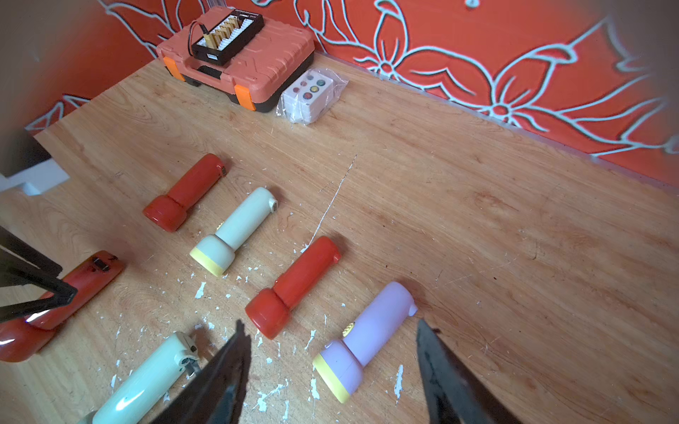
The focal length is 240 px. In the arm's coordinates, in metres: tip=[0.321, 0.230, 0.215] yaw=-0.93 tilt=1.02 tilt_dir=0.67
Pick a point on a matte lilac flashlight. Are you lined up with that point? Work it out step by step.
Matte lilac flashlight: at (340, 363)
Where the gripper would land if it went straight down: (339, 355)
Offset right in the image: about 0.001 m
Offset up in the image: about -0.006 m
Image right, in the arm's axes = (cos(yaw), sin(yaw)) = (cos(-0.93), sin(-0.93)) = (0.598, -0.802)
Image up, in the arm's axes = (-sin(yaw), cos(yaw)) = (0.802, 0.598)
Move = offset right * image right + offset up * image up = 0.001 * (0.598, -0.802) + (-0.006) * (0.802, 0.598) = (-0.004, -0.004) m
New position = tip + move = (0.321, 0.230) + (-0.004, -0.004) = (0.317, 0.226) m
Distance to move = sqrt((-0.004)^2 + (-0.004)^2) = 0.006 m
Lined up (within 0.02 m)? 0.006 < 0.02, so yes
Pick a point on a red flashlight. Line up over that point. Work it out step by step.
Red flashlight: at (166, 211)
Where the gripper would land if it went straight down: (339, 355)
Offset right in the image: about -0.235 m
Offset up in the image: about 0.155 m
Image right, in the arm's axes = (cos(yaw), sin(yaw)) = (cos(-0.93), sin(-0.93)) = (0.598, -0.802)
Image up, in the arm's axes = (-sin(yaw), cos(yaw)) = (0.802, 0.598)
Move = offset right * image right + offset up * image up = -0.235 * (0.598, -0.802) + 0.155 * (0.802, 0.598) = (-0.016, 0.281) m
New position = tip + move = (0.321, 0.230) + (-0.016, 0.281) = (0.305, 0.511) m
Distance to move = sqrt((-0.016)^2 + 0.281^2) = 0.281 m
Lined up before the move (within 0.02 m)? 0.281 >= 0.02, so no
